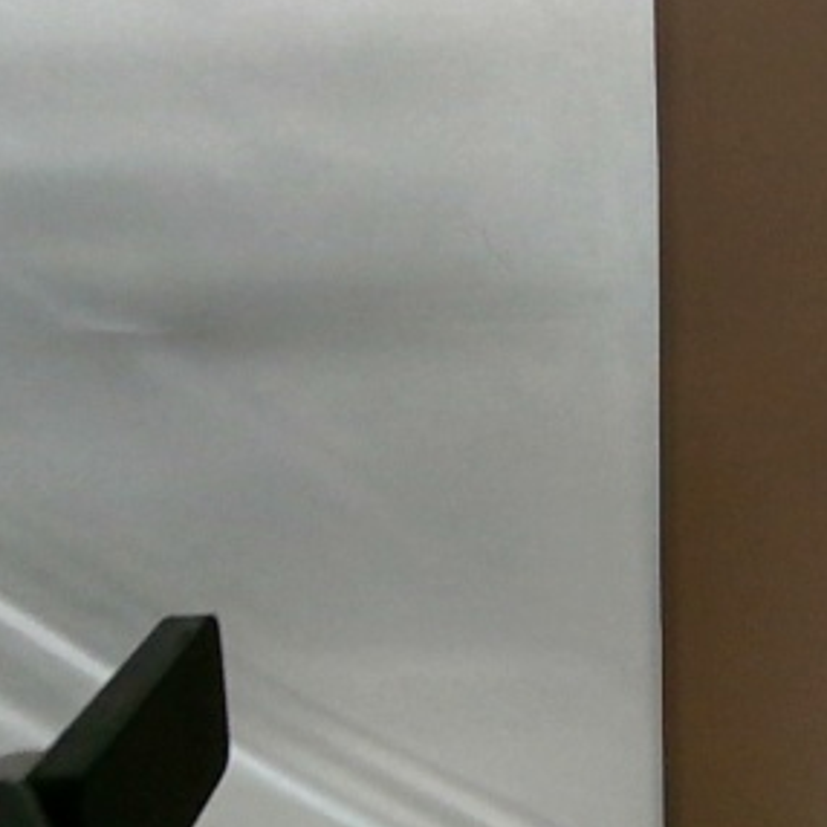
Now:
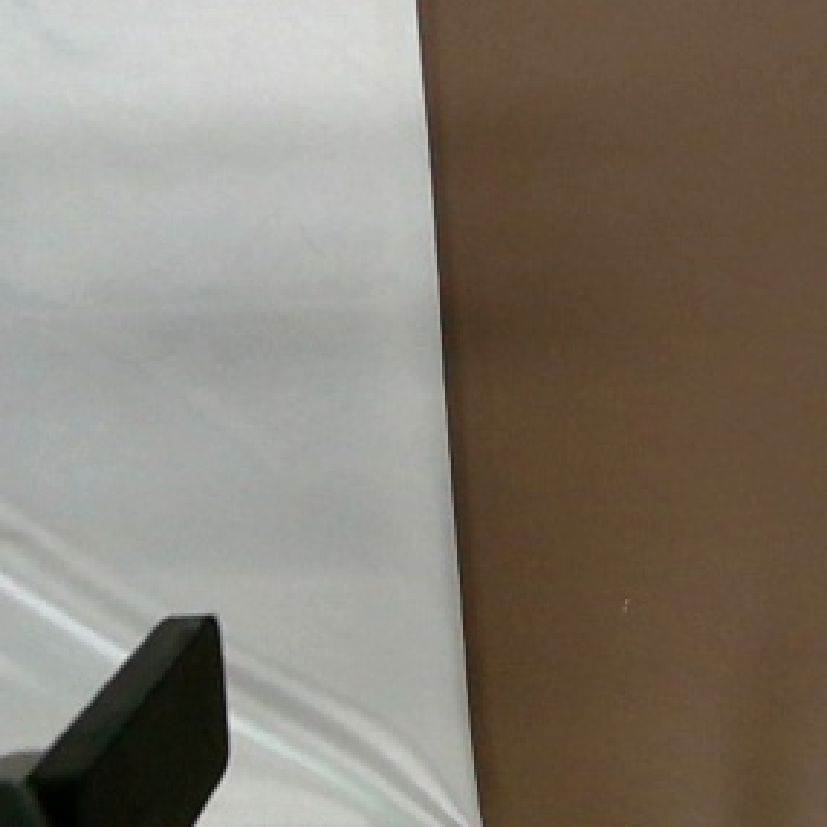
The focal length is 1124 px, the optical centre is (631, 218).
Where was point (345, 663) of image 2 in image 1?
[514, 763]
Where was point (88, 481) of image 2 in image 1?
[198, 544]
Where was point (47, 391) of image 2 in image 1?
[148, 433]
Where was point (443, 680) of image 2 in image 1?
[635, 784]
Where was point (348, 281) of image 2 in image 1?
[542, 301]
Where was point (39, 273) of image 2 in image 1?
[139, 284]
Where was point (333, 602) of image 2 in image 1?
[503, 692]
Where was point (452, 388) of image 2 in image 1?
[668, 436]
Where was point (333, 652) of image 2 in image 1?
[501, 750]
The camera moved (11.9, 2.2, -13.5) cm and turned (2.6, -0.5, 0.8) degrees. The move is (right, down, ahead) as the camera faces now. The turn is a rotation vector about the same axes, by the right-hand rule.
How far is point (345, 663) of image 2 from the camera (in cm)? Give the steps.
In image 1: (514, 763)
Lens distortion: small
Without the rotation = (514, 763) rotated by (-2.6, 0.5, -0.8) degrees = (529, 829)
Disparity in x = 529 - 345 = 184 px
Pixels from centre = 529 - 631 = -102 px
Depth = (focal length * move right - pixels from centre * move ahead) / disparity = (1124 * 11.9 - (-102) * (-13.5)) / 184 = (13375.6 - 1377) / 184 = 11998.6 / 184 = 65.2 cm
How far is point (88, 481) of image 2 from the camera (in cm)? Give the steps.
In image 1: (198, 544)
Lens distortion: small
Without the rotation = (198, 544) rotated by (-2.6, 0.5, -0.8) degrees = (208, 605)
Disparity in y = 605 - 481 = 124 px
Pixels from centre = 605 - 218 = 387 px
Depth = (focal length * move down - pixels from centre * move ahead) / disparity = (1124 * 2.2 - 387 * (-13.5)) / 124 = (2472.8 - (-5224.5)) / 124 = 7697.3 / 124 = 62.1 cm
